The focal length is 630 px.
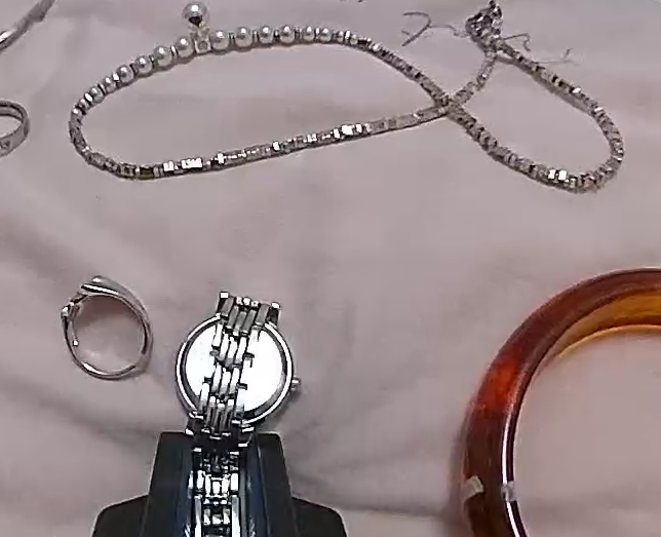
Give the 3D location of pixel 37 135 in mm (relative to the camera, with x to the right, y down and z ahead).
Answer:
(-74, -35, 148)

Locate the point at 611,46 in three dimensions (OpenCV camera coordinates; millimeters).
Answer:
(84, -64, 165)

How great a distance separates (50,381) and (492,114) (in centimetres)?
11.6

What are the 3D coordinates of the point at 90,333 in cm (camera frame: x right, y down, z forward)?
(-4.6, 1.3, 11.7)

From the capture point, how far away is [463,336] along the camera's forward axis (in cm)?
11.5

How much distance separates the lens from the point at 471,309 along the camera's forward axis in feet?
0.389

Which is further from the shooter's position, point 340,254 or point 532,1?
point 532,1

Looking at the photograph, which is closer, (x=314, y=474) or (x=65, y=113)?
(x=314, y=474)

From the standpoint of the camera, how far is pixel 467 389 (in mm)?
110

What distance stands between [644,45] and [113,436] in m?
0.176

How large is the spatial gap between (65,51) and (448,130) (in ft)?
0.368

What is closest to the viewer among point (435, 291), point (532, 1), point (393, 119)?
point (435, 291)

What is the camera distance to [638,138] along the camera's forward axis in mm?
143

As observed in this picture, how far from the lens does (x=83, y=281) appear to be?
0.404ft

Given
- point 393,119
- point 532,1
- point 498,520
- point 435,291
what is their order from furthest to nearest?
point 532,1
point 393,119
point 435,291
point 498,520

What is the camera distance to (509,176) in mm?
137

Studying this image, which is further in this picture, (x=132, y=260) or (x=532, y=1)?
(x=532, y=1)

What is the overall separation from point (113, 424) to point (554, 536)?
79mm

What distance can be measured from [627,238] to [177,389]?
3.82 inches

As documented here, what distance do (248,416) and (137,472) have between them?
2.2 centimetres

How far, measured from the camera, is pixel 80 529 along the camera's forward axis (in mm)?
95

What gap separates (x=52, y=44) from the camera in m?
0.172

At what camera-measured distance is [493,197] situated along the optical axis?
13.3cm
